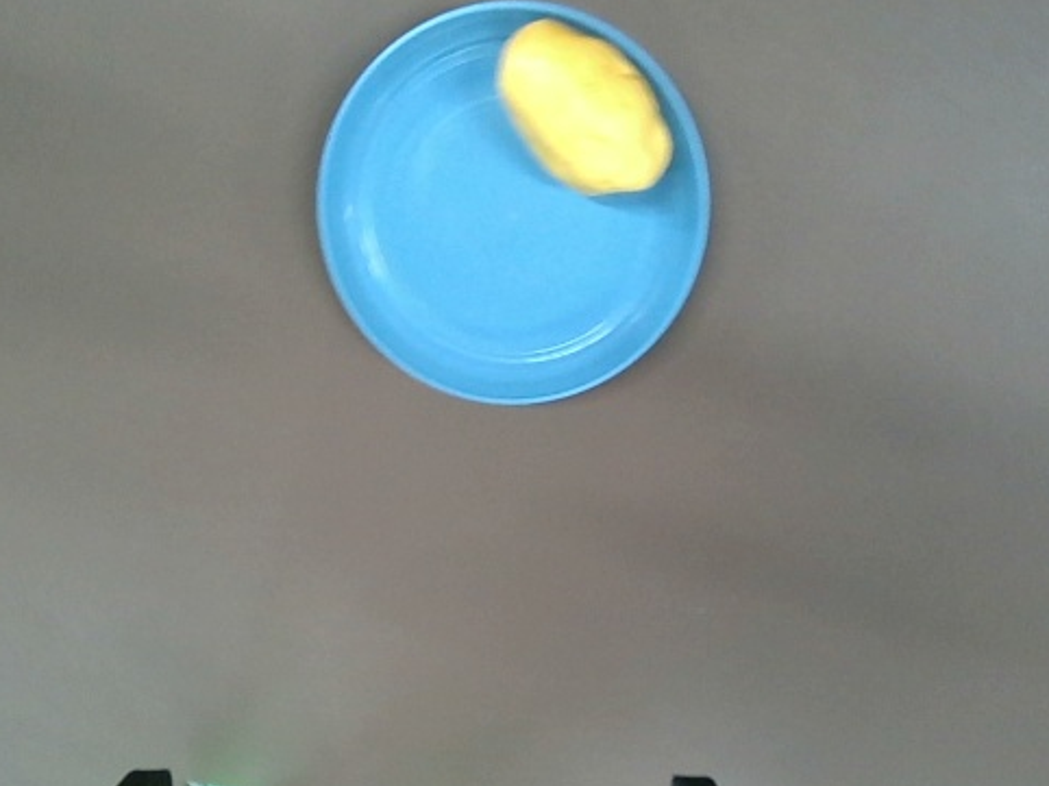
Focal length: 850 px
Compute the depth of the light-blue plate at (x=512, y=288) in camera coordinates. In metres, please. Estimated at 0.463 metres.
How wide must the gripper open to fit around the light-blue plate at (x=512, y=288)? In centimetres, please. Probably around 20.1 centimetres.
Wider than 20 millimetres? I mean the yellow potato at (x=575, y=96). yes
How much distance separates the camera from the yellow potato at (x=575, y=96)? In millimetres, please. The camera is 378 millimetres from the yellow potato at (x=575, y=96).
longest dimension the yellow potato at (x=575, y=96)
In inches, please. It's about 3.6 inches long.
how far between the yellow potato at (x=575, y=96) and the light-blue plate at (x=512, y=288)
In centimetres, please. Looks like 11.1 centimetres.
